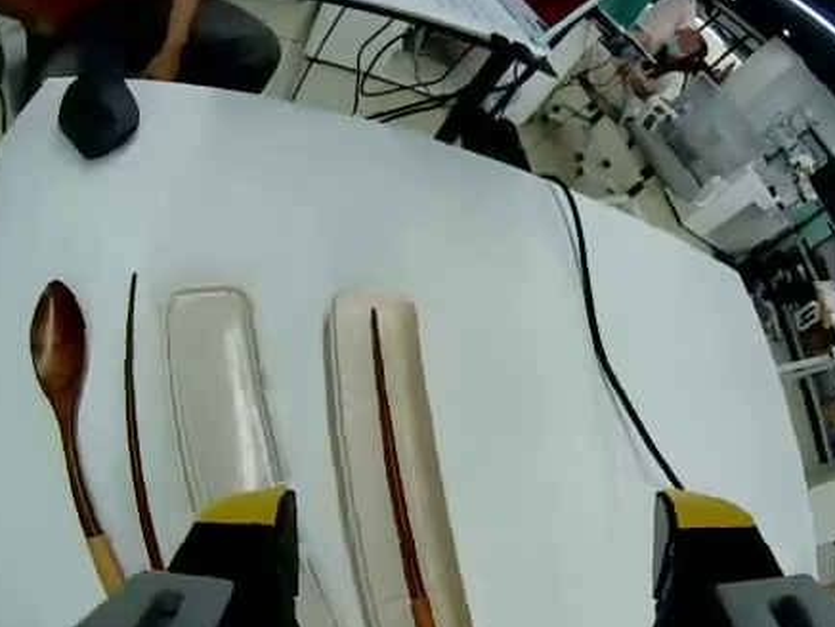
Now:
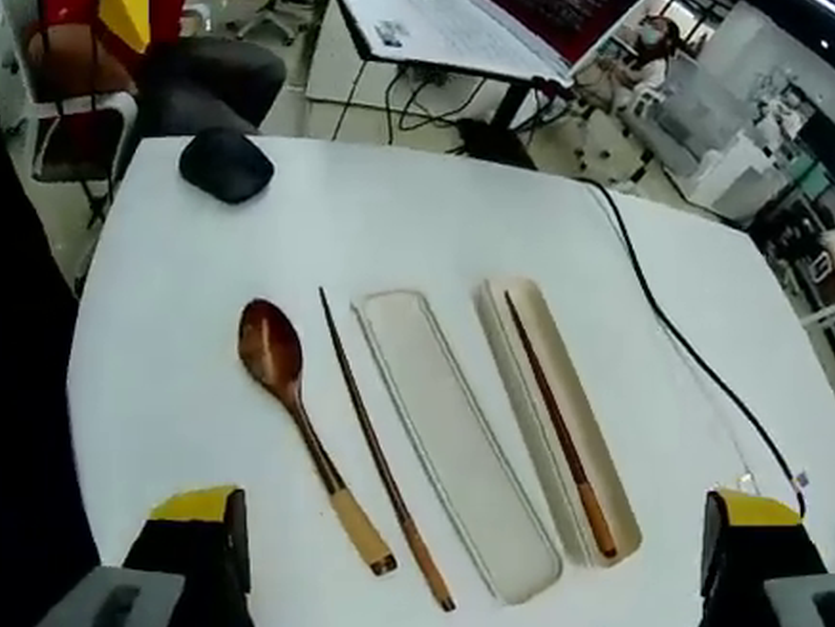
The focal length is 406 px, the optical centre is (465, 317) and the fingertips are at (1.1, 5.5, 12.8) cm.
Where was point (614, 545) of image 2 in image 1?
out of view
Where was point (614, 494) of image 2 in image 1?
[456, 608]
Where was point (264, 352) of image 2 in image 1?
[46, 348]
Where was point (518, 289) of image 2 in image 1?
[390, 309]
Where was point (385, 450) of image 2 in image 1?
[149, 489]
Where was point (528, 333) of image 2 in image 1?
[386, 369]
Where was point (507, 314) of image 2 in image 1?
[363, 339]
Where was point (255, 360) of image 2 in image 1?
[39, 356]
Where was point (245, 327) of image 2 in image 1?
[38, 314]
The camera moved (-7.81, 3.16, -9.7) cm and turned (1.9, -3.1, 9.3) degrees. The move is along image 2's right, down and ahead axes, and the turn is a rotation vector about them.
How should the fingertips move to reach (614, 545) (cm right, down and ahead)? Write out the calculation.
Match in image 1: out of view, so can't triangulate
Estimated depth ~ 24.7 cm
Right of the camera ~ 10.8 cm
Down from the camera ~ 16.6 cm
From the fingertips = (right, down, depth) - fingertips = (10.8, 16.6, 24.7) - (1.1, 5.5, 12.8) = (9.7, 11.1, 11.9) cm
Between the fingers? no
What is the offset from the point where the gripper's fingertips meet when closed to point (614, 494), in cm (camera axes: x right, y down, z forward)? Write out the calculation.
Match in image 1: (456, 608)
Lens distortion: too large to triangulate
Estimated depth ~ 26.5 cm
Right of the camera ~ 10.9 cm
Down from the camera ~ 13.0 cm
From the fingertips = (right, down, depth) - fingertips = (10.9, 13.0, 26.5) - (1.1, 5.5, 12.8) = (9.8, 7.5, 13.7) cm
Between the fingers? no
